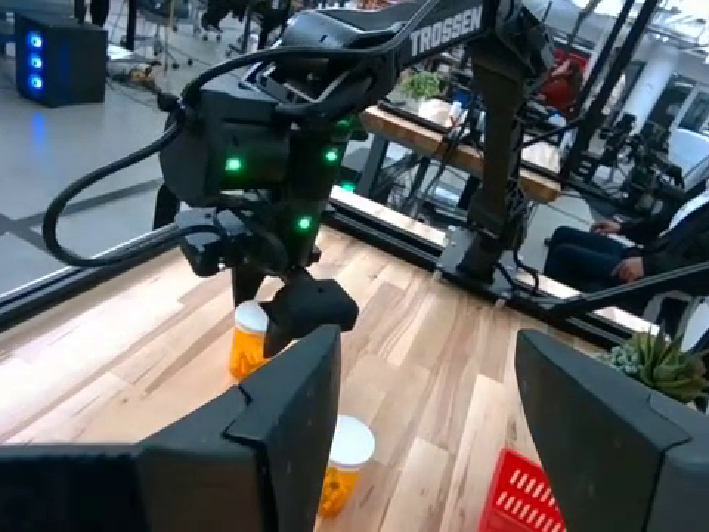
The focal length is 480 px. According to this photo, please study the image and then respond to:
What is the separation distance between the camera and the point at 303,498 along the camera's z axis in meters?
0.076

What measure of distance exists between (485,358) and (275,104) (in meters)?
0.421

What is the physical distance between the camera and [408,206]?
2.402 metres

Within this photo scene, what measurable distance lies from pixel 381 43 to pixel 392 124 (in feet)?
4.785

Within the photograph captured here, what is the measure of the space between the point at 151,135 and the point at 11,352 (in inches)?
127.11

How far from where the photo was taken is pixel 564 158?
185.0cm

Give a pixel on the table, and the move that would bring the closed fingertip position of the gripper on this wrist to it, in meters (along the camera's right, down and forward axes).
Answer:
(426,343), offset (0.072, 0.077, 0.487)

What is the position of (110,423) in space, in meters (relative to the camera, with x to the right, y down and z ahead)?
(-0.190, 0.123, 0.386)

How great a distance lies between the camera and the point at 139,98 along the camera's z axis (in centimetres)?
386.5

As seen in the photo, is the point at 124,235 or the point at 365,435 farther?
the point at 124,235

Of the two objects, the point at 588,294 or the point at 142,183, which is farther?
the point at 142,183

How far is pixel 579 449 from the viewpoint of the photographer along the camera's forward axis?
78 millimetres

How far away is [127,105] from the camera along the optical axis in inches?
144.98

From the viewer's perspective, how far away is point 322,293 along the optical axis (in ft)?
1.227

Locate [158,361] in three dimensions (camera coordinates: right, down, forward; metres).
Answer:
(-0.179, 0.088, 0.455)

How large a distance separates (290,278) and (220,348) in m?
0.147

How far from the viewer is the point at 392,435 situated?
45.2cm

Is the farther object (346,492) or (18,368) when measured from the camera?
(18,368)
